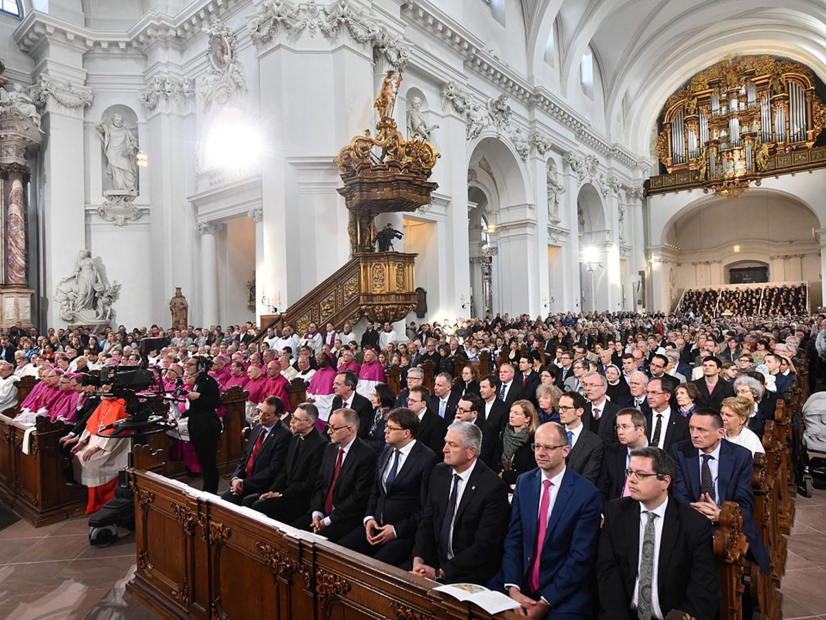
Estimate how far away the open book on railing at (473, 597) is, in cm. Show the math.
Endpoints: (433, 589), (519, 608)
Actual size ≈ 33.6 cm
Size in the image = √((519 - 433)² + (608 - 589)²) = 88 px
Focal length ≈ 540 px
Distance from the camera = focal length · actual size / size in the image = 540 · 33.6 / 88 = 206.2 cm
